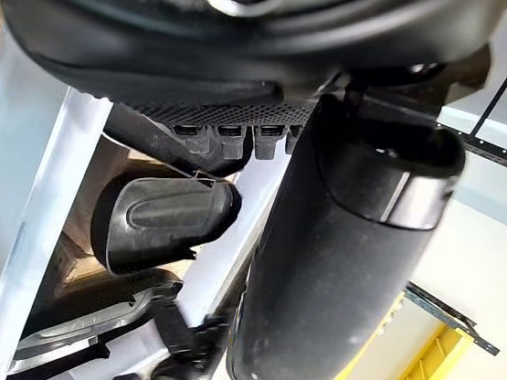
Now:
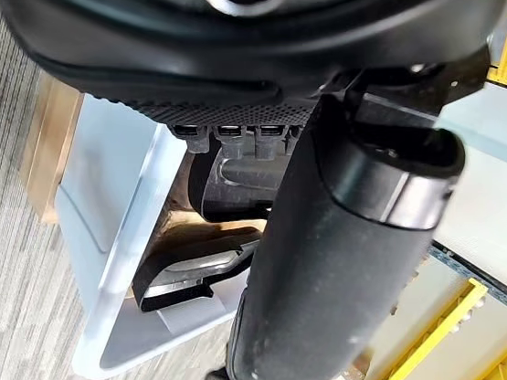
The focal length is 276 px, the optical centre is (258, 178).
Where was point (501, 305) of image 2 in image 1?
[415, 306]
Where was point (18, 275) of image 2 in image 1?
out of view
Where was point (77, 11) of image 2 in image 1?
on the gripper
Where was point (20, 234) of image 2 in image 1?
out of view
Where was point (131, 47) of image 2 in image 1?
on the gripper
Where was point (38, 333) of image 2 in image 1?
out of view
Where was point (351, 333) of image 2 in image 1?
on the gripper
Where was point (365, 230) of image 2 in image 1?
on the gripper
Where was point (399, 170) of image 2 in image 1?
on the gripper
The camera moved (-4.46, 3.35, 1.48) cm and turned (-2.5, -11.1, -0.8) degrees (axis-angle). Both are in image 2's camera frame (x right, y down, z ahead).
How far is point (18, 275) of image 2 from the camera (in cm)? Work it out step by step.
In image 1: out of view, so can't triangulate
Depth by eye ≈ 65.0 cm
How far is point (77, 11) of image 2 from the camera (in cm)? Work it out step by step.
In image 1: it moves with the camera, so can't triangulate
Depth by eye ≈ 4.6 cm
